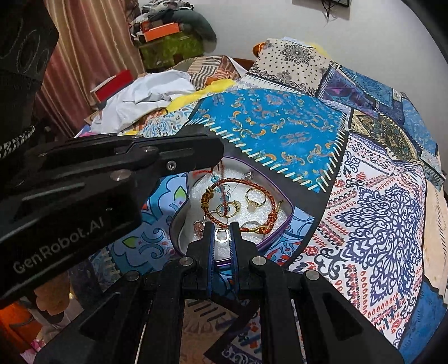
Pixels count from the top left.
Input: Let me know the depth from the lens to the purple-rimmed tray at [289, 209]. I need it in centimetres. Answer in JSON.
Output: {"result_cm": 13.2}
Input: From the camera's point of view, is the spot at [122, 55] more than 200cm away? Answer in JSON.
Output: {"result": false}
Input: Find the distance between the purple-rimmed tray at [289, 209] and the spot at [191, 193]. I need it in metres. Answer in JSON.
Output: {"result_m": 0.085}
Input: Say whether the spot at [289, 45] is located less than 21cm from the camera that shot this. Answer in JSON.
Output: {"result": false}
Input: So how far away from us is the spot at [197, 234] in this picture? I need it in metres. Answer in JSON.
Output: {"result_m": 0.131}
